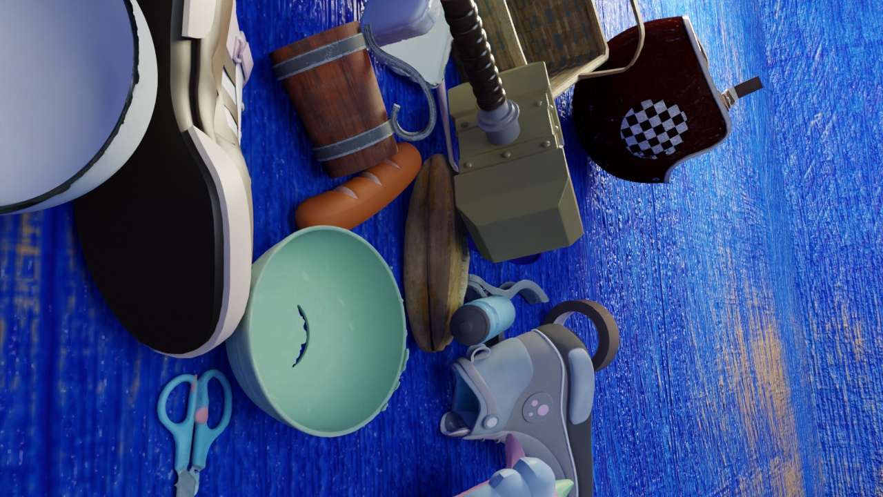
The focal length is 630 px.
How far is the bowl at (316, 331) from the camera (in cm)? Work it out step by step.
Edge pixels: (316, 226), (317, 436)
True size parallel to the image plane ≈ 15.9 cm
Size in pixels = √((317 - 316)² + (436 - 226)²) = 210 px
Distance from the camera = focal length × true size / size in pixels = 630 × 15.9 / 210 = 47.7 cm
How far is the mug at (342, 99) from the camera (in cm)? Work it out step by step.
Edge pixels: (327, 30), (390, 157)
True size parallel to the image plane ≈ 12.0 cm
Size in pixels = √((390 - 327)² + (157 - 30)²) = 142 px
Distance from the camera = focal length × true size / size in pixels = 630 × 12.0 / 142 = 53.2 cm
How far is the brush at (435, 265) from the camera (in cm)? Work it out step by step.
Edge pixels: (435, 154), (435, 351)
True size parallel to the image plane ≈ 19.5 cm
Size in pixels = 351 - 154 = 197 px
Distance from the camera = focal length × true size / size in pixels = 630 × 19.5 / 197 = 62.4 cm
